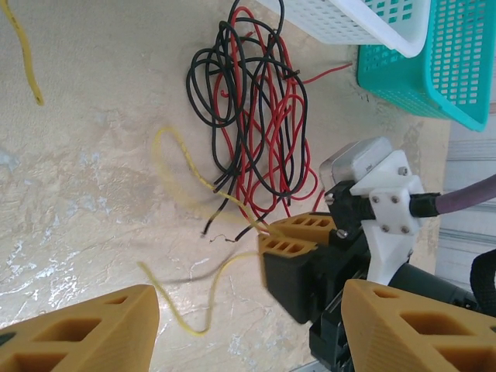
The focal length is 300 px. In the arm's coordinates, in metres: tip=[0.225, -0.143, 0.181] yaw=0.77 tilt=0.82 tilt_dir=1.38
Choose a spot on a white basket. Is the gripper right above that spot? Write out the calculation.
White basket: at (343, 25)
Spot straight below the gripper: (97, 225)
Error right in the picture ~ 0.196 m
Error up in the picture ~ 0.179 m
Picture right, in the arm's axes = (cos(yaw), sin(yaw)) = (cos(0.77), sin(0.77)) = (0.718, 0.696)
Picture up, in the arm's axes = (-sin(yaw), cos(yaw)) = (-0.696, 0.718)
Move = error right * picture right + error up * picture up = 0.196 * (0.718, 0.696) + 0.179 * (-0.696, 0.718) = (0.016, 0.265) m
Goal = tip + move = (0.225, -0.143) + (0.016, 0.265) = (0.241, 0.122) m
Distance to move = sqrt(0.016**2 + 0.265**2) = 0.265 m
Lined up (within 0.02 m)? 0.265 >= 0.02, so no
